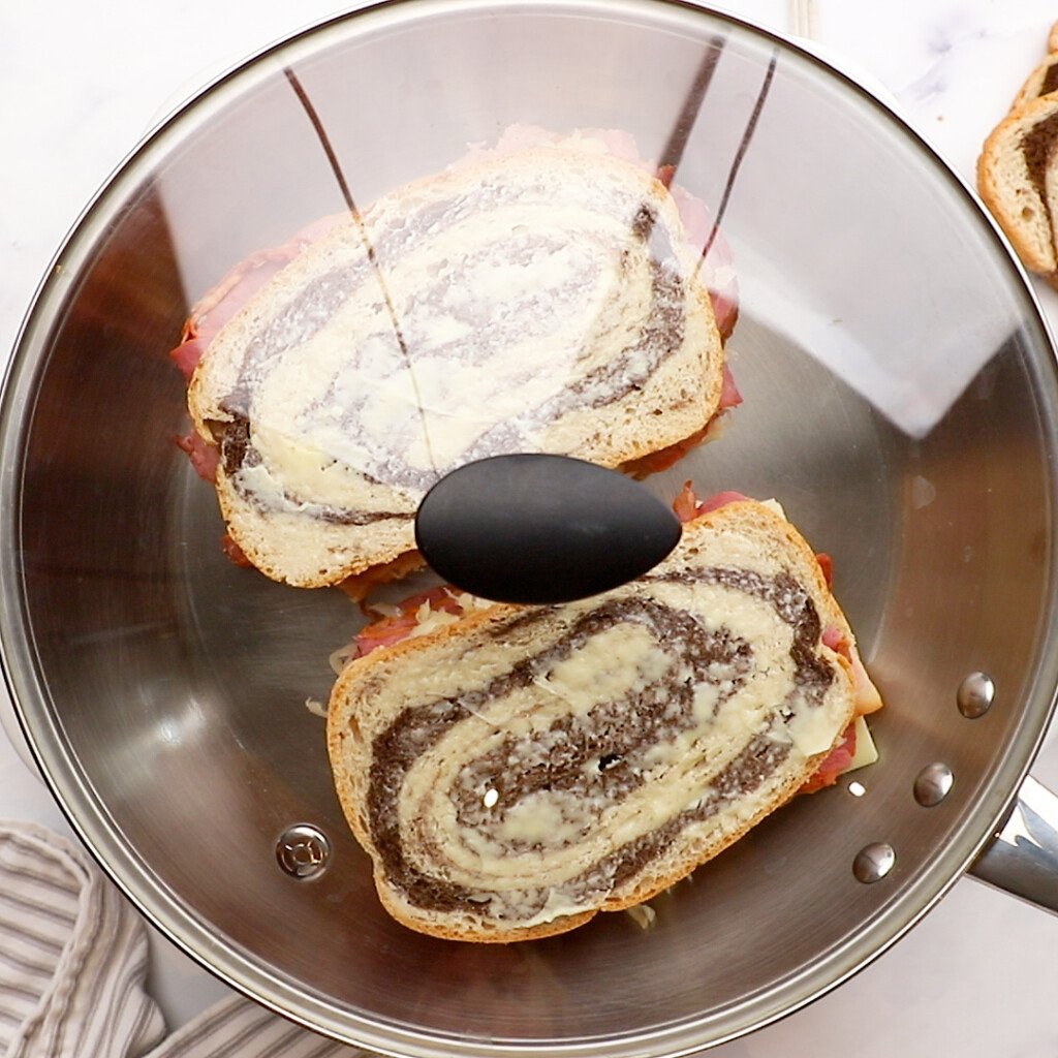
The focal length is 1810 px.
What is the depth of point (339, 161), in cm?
49.1
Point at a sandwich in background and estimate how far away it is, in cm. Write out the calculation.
Location: (454, 347)
Endpoints: (195, 461), (712, 232)
Apparent size = √((712 - 195)² + (461 - 232)²) = 565 px
True size ≈ 15.0 cm
Depth = focal length · true size / apparent size = 1810 · 15.0 / 565 = 48.1 cm
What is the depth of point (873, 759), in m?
0.501
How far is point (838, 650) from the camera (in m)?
0.498
